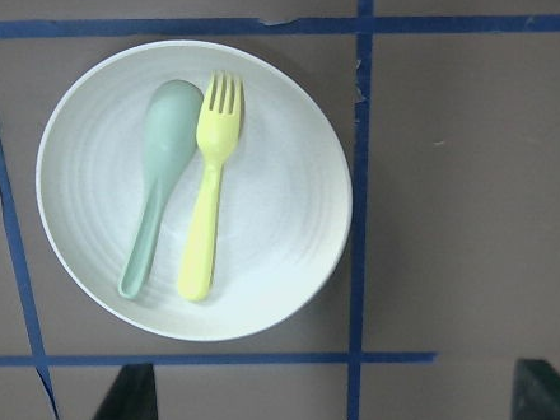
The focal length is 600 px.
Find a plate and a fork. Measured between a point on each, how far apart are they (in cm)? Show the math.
Plate: at (284, 220), depth ≈ 40.3 cm
Fork: at (217, 134), depth ≈ 36.5 cm
Difference across the image ≈ 6.7 cm
Depth difference = 40.3 - 36.5 = 3.8 cm
Distance = √(difference across the image² + depth difference²) = √(6.7² + 3.8²) = 7.7 cm
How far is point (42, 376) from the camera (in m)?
0.456
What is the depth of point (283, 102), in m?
0.367
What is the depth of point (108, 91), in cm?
36.0
